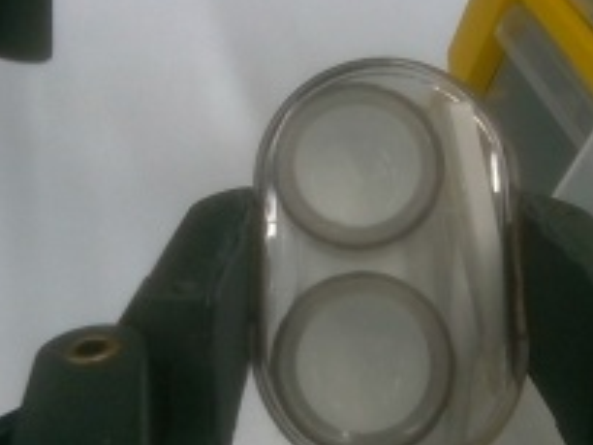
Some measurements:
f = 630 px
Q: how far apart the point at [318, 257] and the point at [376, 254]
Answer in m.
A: 0.007
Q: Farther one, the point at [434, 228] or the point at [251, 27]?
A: point at [251, 27]
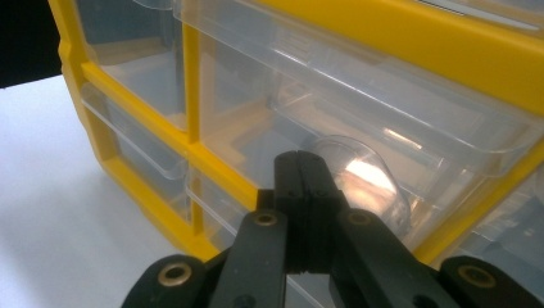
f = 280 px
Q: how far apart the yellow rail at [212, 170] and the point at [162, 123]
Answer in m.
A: 0.047
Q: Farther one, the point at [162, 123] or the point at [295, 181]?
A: point at [162, 123]
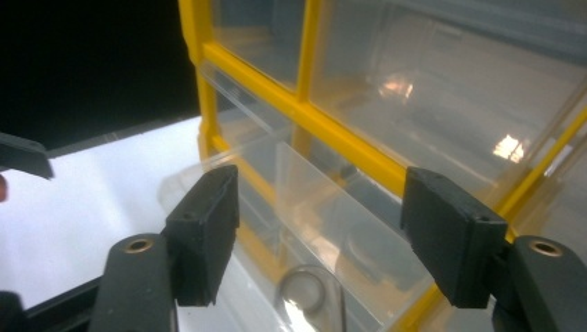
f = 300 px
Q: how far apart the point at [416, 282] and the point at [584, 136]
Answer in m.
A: 0.110
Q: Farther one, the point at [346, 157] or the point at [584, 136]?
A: point at [346, 157]
